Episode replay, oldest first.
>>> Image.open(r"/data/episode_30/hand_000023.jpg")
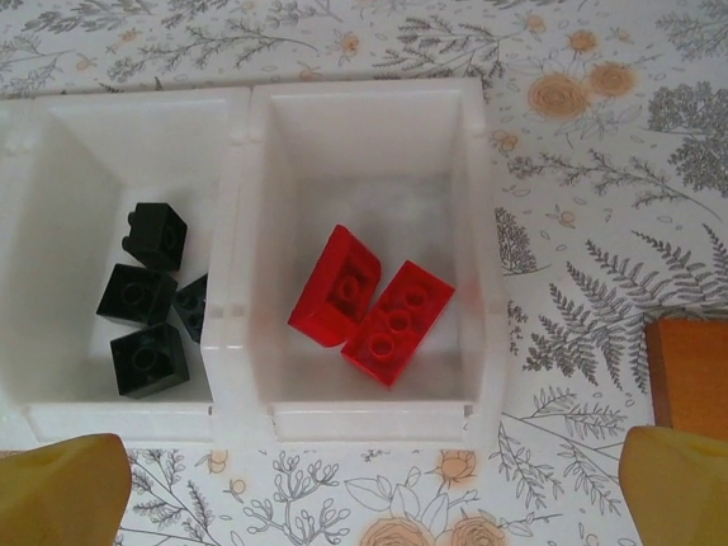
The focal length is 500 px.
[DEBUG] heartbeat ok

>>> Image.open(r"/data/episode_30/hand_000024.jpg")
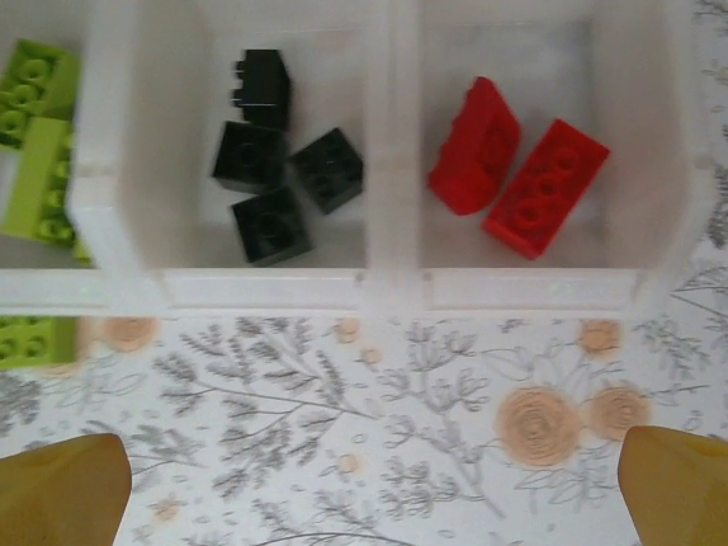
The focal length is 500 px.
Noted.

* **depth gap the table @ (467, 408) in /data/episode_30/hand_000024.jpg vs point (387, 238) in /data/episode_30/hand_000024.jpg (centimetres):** 5
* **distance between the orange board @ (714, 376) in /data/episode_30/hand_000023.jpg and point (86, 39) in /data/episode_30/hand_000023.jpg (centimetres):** 49
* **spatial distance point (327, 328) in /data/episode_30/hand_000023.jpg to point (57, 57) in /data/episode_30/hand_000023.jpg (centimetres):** 32
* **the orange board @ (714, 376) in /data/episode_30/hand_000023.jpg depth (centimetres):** 25
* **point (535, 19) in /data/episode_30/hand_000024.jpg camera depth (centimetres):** 27
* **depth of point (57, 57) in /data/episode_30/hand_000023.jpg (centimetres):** 39
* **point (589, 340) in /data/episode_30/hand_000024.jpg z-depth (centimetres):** 25
